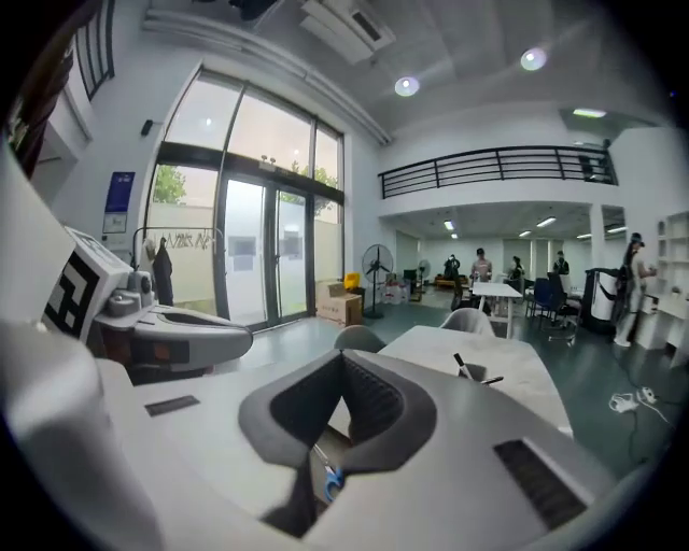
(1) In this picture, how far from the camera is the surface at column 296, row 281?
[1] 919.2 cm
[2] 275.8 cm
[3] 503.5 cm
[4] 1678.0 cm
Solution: 2
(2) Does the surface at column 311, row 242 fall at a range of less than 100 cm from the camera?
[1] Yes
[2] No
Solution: 2
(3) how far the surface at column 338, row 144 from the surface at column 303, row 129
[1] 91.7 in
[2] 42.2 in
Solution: 2
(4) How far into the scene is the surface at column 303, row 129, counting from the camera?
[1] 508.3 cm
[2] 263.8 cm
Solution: 2
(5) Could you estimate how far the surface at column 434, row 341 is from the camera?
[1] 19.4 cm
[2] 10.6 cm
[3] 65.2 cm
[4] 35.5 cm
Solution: 3
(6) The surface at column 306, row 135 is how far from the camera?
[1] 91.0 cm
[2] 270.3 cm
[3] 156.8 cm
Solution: 2
